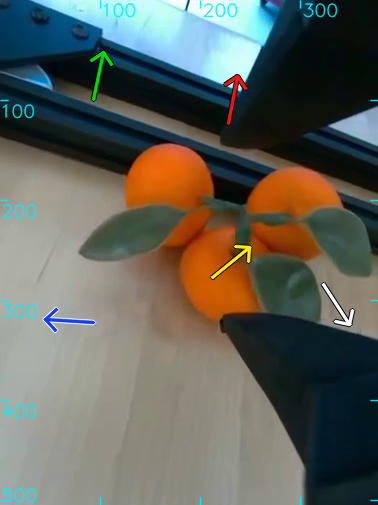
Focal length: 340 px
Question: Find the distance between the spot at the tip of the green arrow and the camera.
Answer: Depth: 19.9 cm.

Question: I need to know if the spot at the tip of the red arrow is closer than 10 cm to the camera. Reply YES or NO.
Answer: NO

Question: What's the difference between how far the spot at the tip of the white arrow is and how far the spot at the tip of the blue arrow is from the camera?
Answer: It's 3.8 cm deeper.

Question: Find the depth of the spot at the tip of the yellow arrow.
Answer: Estimated at 13.8 cm.

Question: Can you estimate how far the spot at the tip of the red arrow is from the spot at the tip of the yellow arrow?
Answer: Around 17.4 cm.

